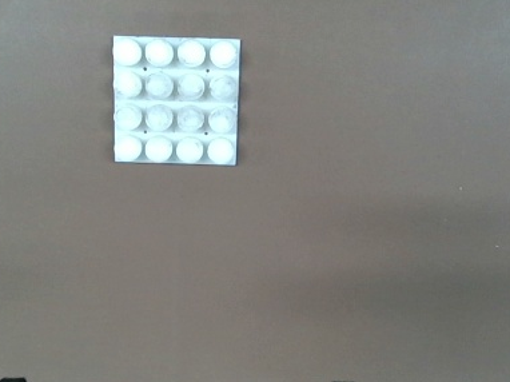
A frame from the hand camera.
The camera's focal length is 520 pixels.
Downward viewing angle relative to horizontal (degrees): 79
